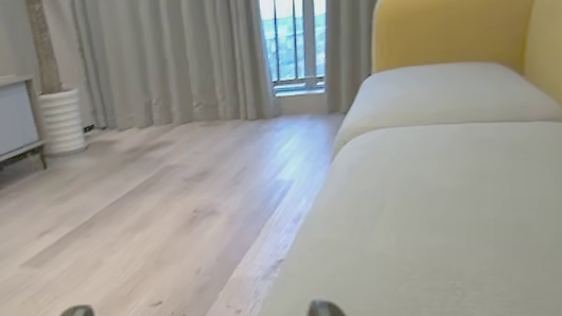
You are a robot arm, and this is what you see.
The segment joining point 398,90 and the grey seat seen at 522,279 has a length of 1.3 meters.
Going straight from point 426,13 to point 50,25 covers 2.2 meters.
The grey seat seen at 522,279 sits 0.6 meters from the camera.
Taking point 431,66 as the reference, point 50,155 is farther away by 0.8 meters.
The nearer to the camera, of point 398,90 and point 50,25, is point 398,90.
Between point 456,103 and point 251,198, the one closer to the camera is point 456,103.
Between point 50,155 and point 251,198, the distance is 1.7 meters.
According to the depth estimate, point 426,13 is 2.4 meters from the camera.
